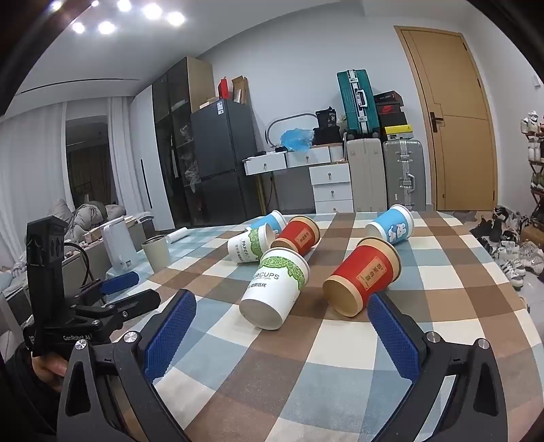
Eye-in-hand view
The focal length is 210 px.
**How far is point [202, 76] from the red cup near [299, 236]? Tell me briefly. It may not be in the frame, in which case answer can't see it.**
Somewhere around 12.3 feet.

**Now find how far point [446, 144] is from point [287, 67]. Answer in a sentence.**
The distance is about 8.8 feet.

